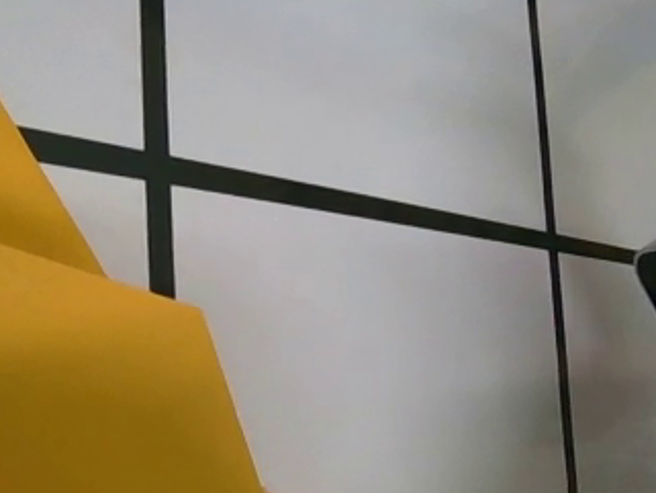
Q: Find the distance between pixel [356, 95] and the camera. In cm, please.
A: Depth: 14.0 cm.
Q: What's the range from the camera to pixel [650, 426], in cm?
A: Roughly 19.7 cm from the viewpoint.
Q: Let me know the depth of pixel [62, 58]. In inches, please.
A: 4.0 in from the camera.
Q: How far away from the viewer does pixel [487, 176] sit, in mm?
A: Maybe 164 mm.
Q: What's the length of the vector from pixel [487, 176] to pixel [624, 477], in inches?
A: The distance is about 3.1 in.
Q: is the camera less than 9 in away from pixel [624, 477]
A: Yes
